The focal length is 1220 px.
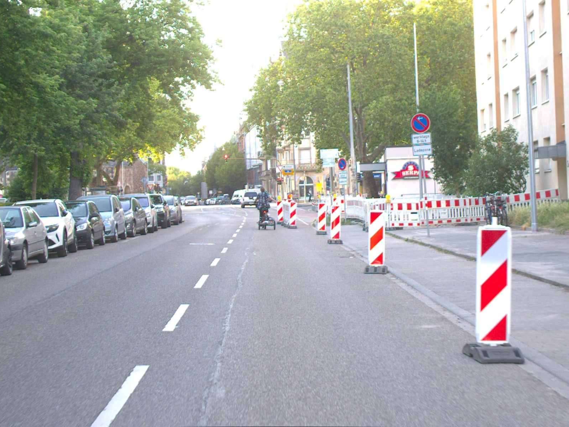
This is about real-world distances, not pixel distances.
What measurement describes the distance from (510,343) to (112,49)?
143ft

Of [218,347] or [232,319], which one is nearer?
[218,347]

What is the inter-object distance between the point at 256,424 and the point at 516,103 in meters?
55.6

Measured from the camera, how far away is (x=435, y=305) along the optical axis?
657 inches

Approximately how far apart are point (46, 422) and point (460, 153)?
5316cm

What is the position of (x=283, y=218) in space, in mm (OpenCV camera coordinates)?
(-37, 218, 51683)

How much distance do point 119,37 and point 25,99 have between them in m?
19.9

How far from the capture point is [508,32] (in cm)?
6545

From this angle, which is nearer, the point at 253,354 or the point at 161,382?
the point at 161,382

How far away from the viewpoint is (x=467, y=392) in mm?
9390

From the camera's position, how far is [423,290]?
19.4 m

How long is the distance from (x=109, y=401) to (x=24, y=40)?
31448 millimetres

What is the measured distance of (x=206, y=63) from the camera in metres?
61.4

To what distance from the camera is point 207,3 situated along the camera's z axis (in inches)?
2592

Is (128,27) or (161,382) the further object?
(128,27)

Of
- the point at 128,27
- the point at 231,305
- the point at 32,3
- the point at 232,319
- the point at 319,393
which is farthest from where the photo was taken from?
the point at 128,27

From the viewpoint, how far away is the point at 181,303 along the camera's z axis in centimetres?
1712

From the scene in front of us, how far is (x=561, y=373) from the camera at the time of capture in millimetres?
10262

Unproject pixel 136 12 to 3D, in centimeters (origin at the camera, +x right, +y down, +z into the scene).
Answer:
(-722, -976, 5943)

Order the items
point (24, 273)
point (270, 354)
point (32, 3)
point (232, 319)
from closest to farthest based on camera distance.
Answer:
point (270, 354) → point (232, 319) → point (24, 273) → point (32, 3)

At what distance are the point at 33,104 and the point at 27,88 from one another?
8.94 ft

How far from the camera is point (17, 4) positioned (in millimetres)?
38500

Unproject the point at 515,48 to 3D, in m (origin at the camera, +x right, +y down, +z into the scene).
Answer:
(11.74, -8.35, 62.08)
